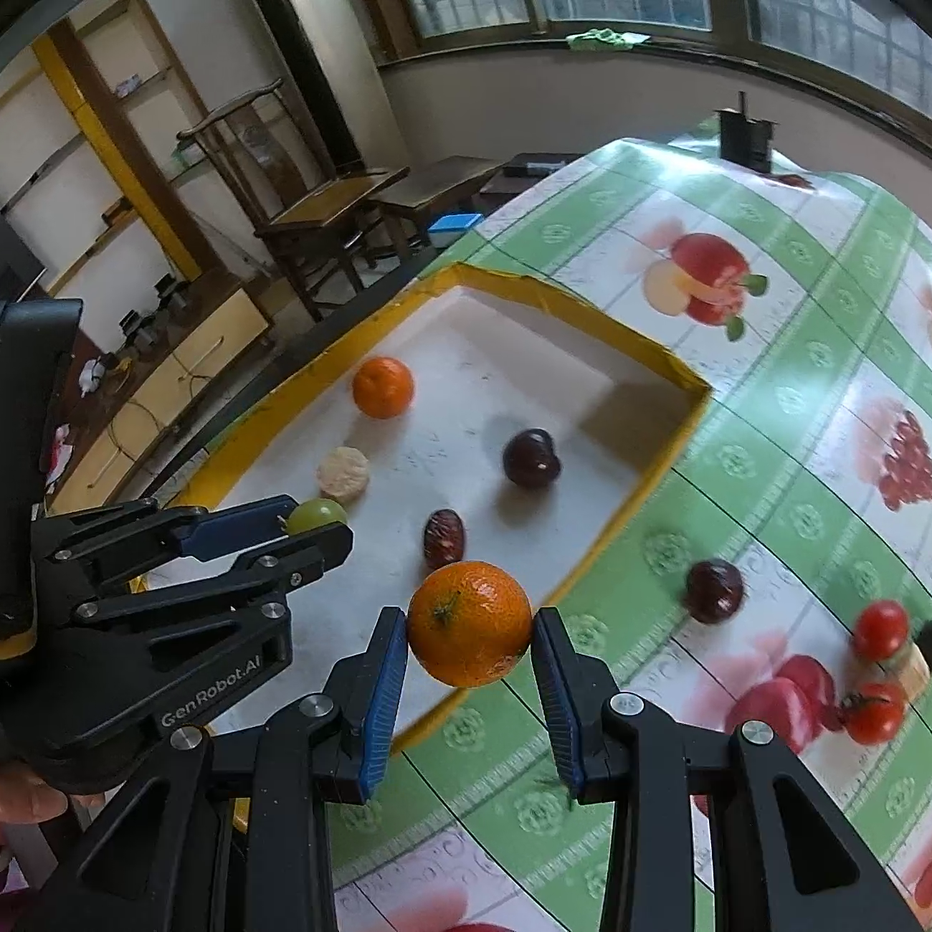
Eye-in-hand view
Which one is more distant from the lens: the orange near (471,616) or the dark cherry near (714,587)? The dark cherry.
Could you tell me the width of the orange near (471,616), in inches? Approximately 1.3 inches.
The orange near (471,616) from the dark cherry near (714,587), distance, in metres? Approximately 0.118 metres.
